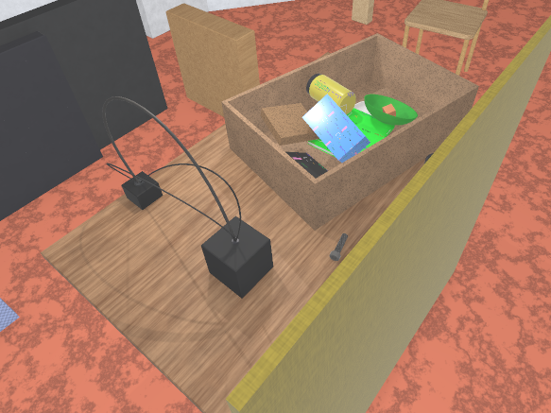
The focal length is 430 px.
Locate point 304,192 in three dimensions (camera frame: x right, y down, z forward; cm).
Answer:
(7.0, -3.4, 102.2)

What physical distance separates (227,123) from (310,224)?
38.3 cm

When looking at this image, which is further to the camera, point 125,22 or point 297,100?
point 125,22

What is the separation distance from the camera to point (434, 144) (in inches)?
47.67

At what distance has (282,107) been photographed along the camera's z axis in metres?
1.20

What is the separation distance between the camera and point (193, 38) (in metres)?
2.51

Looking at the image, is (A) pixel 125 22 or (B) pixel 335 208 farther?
(A) pixel 125 22

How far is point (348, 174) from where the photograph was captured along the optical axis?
3.345ft

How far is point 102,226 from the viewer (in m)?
1.14

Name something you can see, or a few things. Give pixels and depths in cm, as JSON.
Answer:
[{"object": "bowl", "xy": [387, 118], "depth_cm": 117.5}, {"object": "jar", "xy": [335, 91], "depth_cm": 121.8}, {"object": "box", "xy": [287, 124], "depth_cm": 114.9}]

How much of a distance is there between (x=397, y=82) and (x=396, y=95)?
1.80 inches

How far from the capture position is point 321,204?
103.0 centimetres

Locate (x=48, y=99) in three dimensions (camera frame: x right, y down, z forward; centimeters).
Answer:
(-112.6, -53.5, 221.4)

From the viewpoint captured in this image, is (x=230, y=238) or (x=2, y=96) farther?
(x=2, y=96)

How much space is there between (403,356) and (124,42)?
2.15m

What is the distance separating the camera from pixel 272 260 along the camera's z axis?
100.1 cm

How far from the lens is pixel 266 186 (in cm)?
119.5

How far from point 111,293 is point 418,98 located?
3.458 ft
